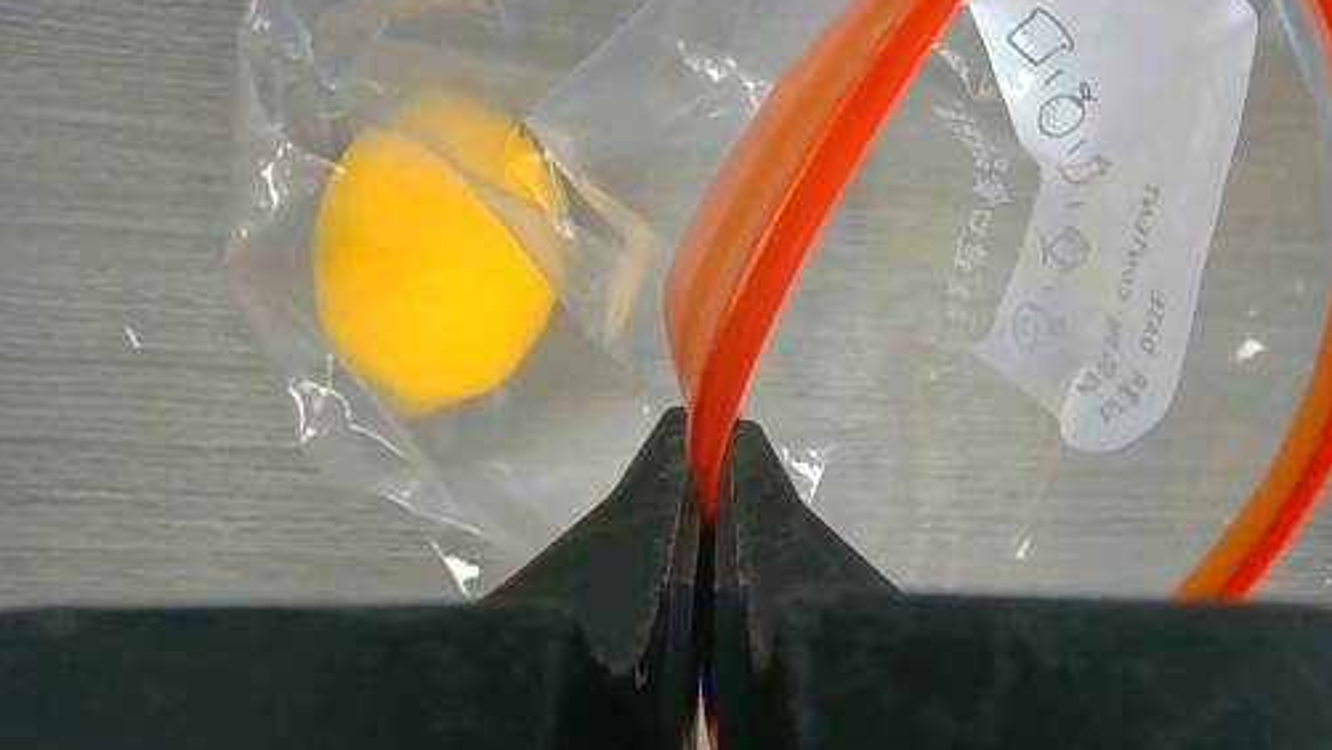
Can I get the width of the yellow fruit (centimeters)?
5.8
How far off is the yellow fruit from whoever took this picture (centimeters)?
28.7
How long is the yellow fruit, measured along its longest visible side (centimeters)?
9.0
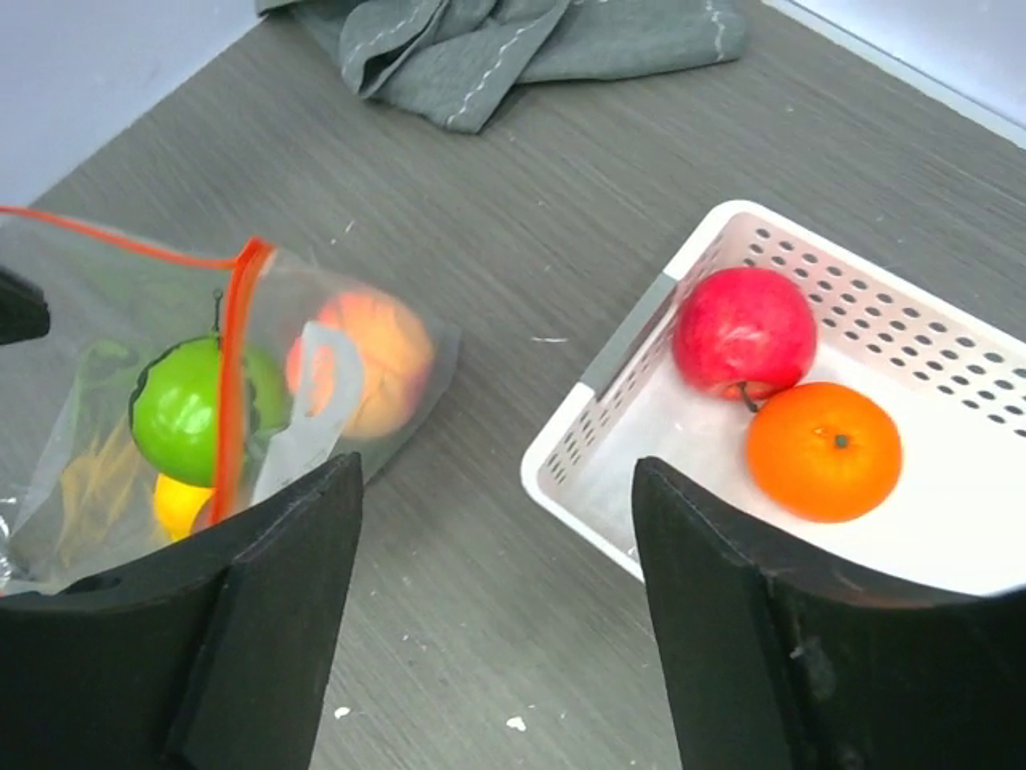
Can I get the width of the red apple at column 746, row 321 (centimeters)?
7.5
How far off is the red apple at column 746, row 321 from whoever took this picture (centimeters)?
33.8
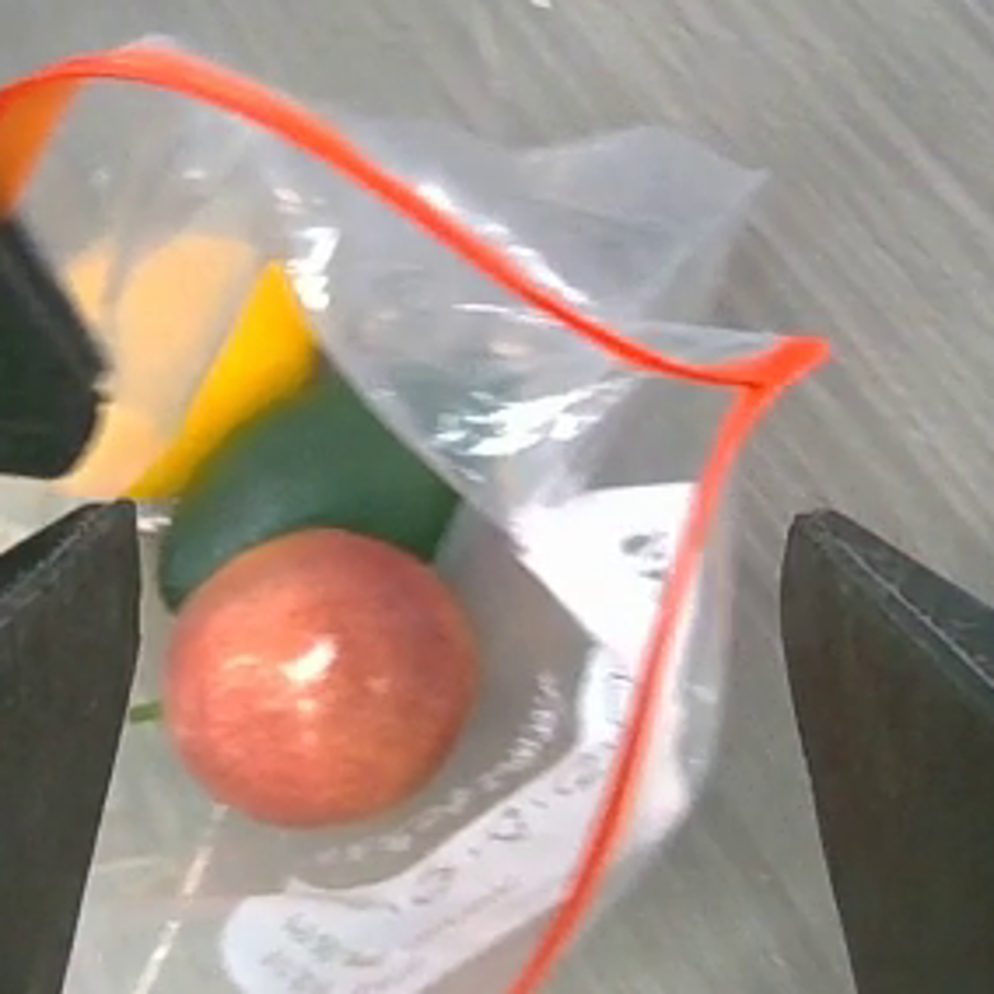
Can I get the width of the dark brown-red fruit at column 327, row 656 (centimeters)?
6.1
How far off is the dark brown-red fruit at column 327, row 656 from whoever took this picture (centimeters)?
25.8
